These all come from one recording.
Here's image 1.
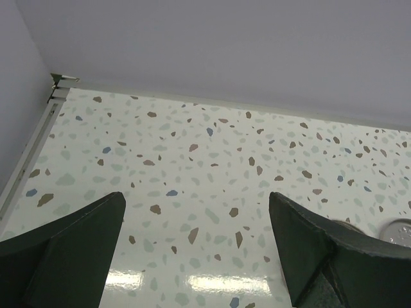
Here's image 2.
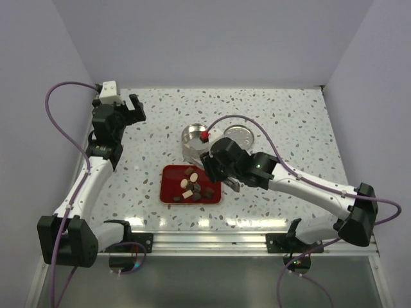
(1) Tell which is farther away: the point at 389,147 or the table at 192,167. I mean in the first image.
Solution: the point at 389,147
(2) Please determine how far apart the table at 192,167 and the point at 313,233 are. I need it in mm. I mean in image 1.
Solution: 380 millimeters
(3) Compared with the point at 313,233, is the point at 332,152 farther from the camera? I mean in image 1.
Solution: yes
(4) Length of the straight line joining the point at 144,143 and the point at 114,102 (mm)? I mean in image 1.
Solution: 123 millimeters
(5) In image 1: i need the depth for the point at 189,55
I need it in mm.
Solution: 488 millimeters
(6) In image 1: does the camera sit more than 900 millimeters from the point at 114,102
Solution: no
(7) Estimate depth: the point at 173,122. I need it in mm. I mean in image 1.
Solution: 509 millimeters
